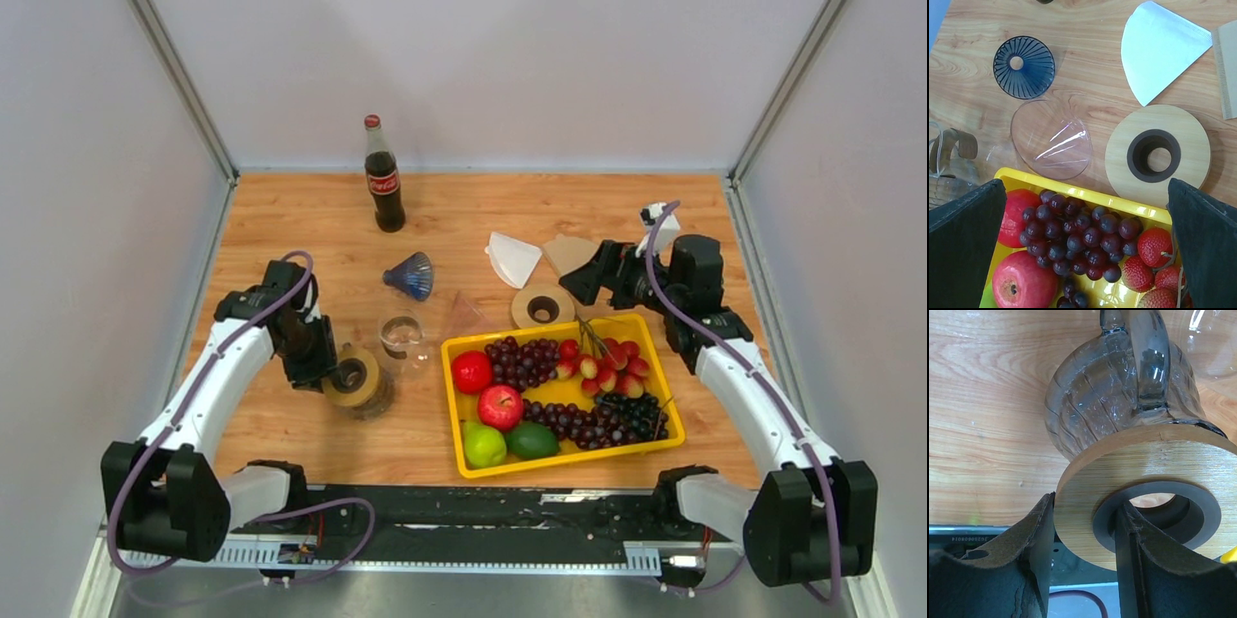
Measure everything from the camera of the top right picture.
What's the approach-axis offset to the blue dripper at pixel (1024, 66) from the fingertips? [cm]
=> 33.0
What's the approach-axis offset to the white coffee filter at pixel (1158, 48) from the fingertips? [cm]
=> 23.5
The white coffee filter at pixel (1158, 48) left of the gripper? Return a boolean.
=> false
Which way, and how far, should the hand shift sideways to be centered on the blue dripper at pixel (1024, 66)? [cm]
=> left 10.2
